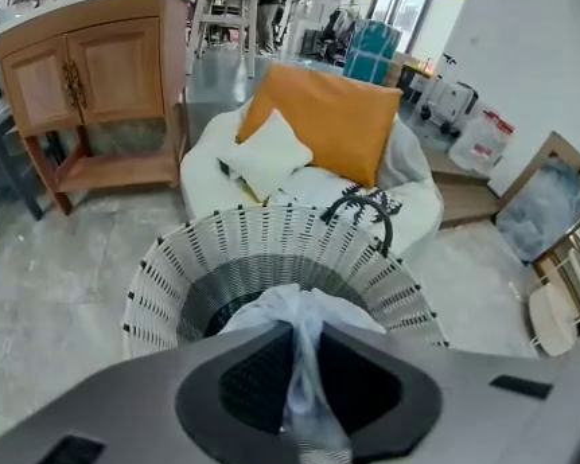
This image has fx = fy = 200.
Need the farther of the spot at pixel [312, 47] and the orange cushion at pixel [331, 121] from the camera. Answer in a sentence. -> Of the pair the spot at pixel [312, 47] and the orange cushion at pixel [331, 121], the one farther out is the spot at pixel [312, 47].
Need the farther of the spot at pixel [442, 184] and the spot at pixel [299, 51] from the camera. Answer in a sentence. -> Of the pair the spot at pixel [442, 184] and the spot at pixel [299, 51], the one farther out is the spot at pixel [299, 51].
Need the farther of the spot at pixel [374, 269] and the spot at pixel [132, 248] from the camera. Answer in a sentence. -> Of the pair the spot at pixel [374, 269] and the spot at pixel [132, 248], the one farther out is the spot at pixel [132, 248].
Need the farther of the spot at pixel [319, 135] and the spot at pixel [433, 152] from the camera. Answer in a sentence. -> Of the pair the spot at pixel [319, 135] and the spot at pixel [433, 152], the one farther out is the spot at pixel [433, 152].
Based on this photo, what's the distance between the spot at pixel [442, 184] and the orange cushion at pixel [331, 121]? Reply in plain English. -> Straight-line distance, the spot at pixel [442, 184] to the orange cushion at pixel [331, 121]: 121cm.
